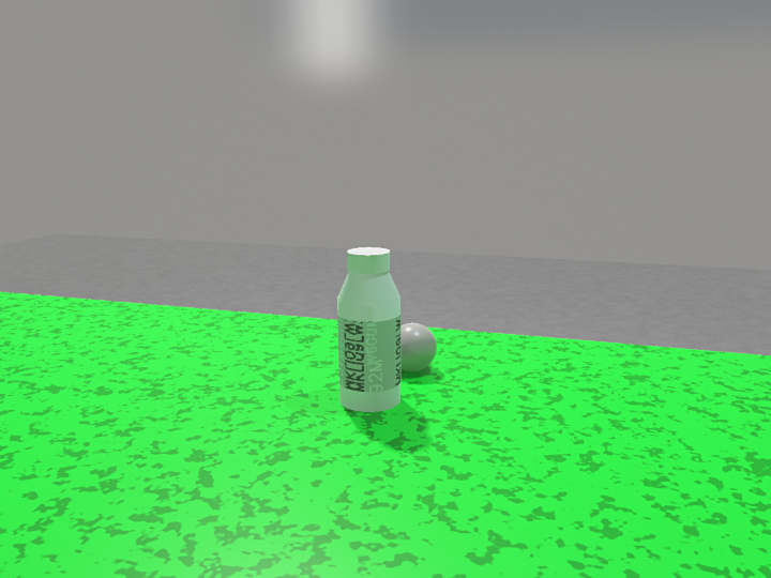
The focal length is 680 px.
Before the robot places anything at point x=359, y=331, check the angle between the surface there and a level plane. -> 90°
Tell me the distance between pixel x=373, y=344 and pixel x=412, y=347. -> 3in
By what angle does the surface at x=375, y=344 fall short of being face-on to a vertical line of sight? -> 90°
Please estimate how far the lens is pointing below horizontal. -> 13°
